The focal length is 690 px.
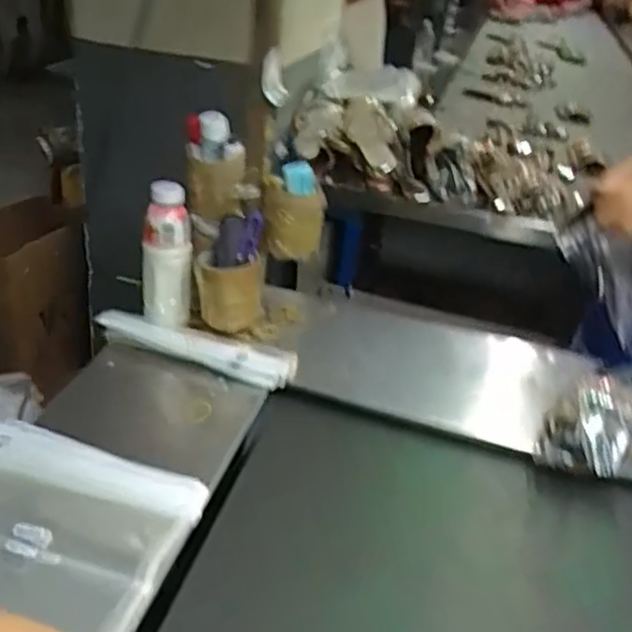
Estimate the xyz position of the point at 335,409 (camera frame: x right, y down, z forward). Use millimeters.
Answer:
(25, 120, 896)

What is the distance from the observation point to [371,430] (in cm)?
88.7

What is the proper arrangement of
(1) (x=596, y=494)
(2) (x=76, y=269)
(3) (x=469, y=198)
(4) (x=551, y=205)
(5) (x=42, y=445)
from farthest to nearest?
(2) (x=76, y=269)
(4) (x=551, y=205)
(3) (x=469, y=198)
(1) (x=596, y=494)
(5) (x=42, y=445)

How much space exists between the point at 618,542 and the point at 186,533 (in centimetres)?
49.2

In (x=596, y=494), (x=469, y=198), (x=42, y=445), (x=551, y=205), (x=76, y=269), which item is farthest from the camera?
(x=76, y=269)

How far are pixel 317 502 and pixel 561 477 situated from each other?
0.293 meters

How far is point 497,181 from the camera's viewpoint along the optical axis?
1606 millimetres

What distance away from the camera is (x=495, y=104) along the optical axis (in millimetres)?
2379

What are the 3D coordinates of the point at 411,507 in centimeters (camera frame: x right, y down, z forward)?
(11.4, 23.0, 84.7)

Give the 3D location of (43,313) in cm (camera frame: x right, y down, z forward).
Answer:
(-74.3, -0.7, 183.5)

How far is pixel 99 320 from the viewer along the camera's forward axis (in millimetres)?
930

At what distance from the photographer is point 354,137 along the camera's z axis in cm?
164.0

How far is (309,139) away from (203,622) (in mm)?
1115

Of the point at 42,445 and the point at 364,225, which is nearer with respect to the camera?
the point at 42,445

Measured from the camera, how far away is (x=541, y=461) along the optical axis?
2.805ft

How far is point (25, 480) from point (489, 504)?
1.733 ft

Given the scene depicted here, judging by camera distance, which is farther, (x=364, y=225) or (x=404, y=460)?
(x=364, y=225)

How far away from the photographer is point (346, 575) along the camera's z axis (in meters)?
0.823

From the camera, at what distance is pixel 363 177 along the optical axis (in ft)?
5.134

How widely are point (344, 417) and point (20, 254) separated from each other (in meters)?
1.204

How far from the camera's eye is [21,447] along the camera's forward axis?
2.445ft

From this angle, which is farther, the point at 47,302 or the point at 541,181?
the point at 47,302

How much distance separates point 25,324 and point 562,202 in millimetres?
1429
